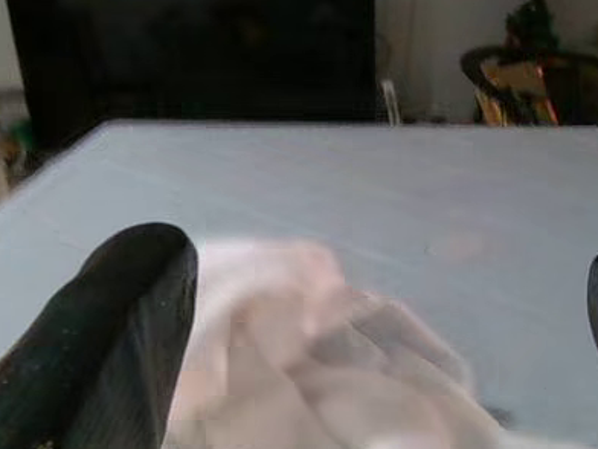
Less than 13 centimeters between the lens and point (466,402)?
no
Less than 20 centimeters between the lens and point (179,324)?
yes
Less than 12 centimeters between the lens and point (469,381)?
no
Less than 20 centimeters between the lens and point (491,249)?
no
Less than 5.5 centimeters between the lens and point (70,321)?
no
Less than 4.3 centimeters between the lens and point (84,316)?
no
